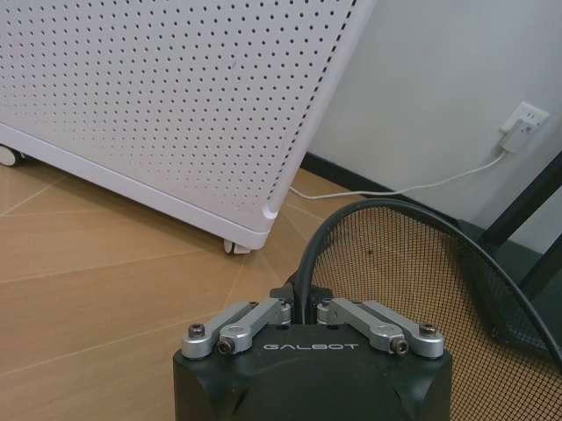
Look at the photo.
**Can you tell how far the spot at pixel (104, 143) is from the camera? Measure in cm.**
58.2 centimetres.

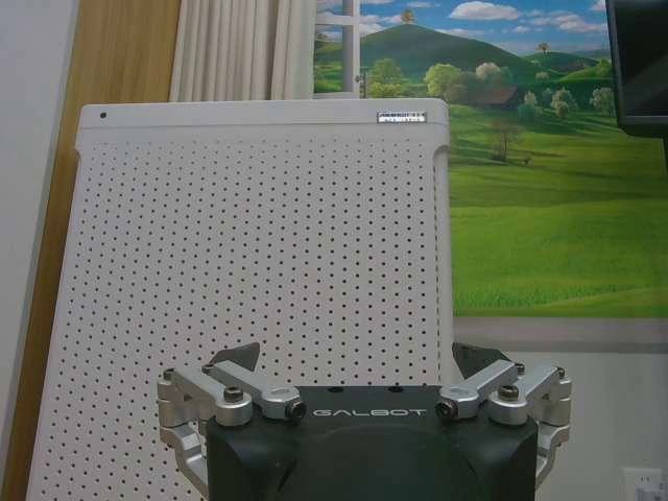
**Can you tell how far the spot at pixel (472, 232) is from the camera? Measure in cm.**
107.4 centimetres.

